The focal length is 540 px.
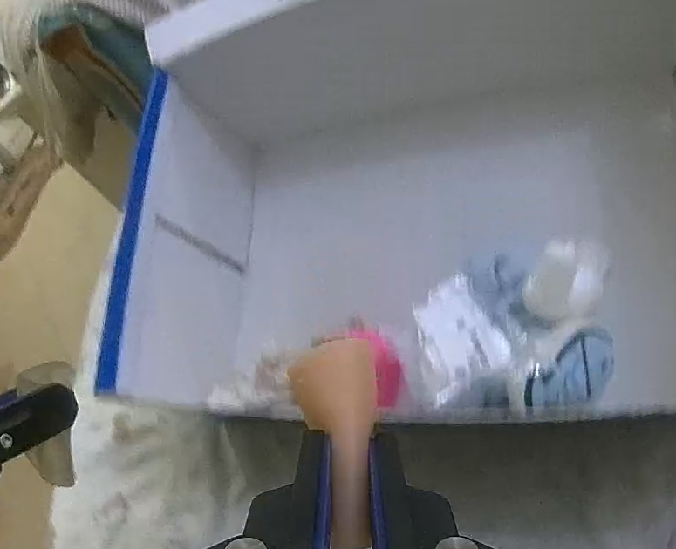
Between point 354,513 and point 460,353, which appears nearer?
point 354,513

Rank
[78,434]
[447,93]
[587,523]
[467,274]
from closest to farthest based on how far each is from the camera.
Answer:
[587,523]
[467,274]
[447,93]
[78,434]

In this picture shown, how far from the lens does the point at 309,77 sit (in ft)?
1.14

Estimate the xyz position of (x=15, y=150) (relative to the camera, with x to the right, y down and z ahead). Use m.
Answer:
(-1.778, -0.714, 2.531)

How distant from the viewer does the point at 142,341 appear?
296 millimetres

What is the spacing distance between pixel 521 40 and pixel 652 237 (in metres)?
0.14

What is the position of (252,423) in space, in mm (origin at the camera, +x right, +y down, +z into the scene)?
(-56, 97, 338)

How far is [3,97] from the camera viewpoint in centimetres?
245.6

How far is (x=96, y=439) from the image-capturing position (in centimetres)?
38.2

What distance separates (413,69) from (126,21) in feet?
1.46

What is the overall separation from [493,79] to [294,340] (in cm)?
22.0

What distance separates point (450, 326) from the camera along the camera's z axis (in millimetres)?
251

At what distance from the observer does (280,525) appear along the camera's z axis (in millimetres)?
88

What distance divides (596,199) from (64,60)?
2.021 ft

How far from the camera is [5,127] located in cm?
250.0

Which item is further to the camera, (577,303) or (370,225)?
(370,225)

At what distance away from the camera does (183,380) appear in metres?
0.32

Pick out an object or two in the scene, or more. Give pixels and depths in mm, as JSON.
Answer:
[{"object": "light blue plush", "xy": [581, 363], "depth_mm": 230}, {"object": "white packet", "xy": [454, 324], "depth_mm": 251}]
